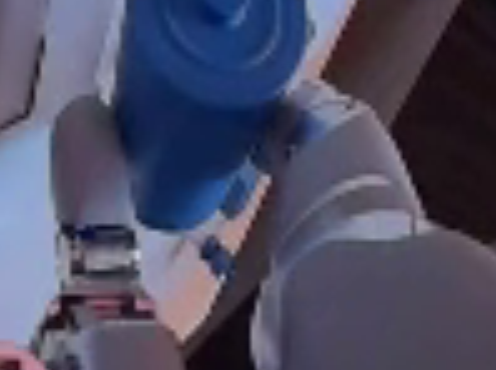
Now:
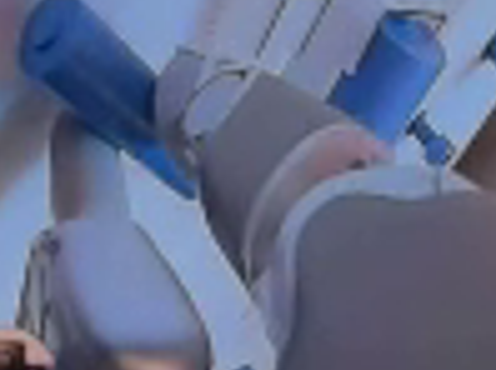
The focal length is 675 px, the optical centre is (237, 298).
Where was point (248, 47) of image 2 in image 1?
out of view
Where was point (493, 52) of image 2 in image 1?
out of view
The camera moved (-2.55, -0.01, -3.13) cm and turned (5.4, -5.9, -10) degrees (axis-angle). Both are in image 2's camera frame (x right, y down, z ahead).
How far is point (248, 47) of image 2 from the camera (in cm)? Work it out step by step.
In image 1: out of view, so can't triangulate
Depth: about 15.1 cm
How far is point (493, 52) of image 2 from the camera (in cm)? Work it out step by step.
In image 1: out of view, so can't triangulate
Depth: about 26.9 cm
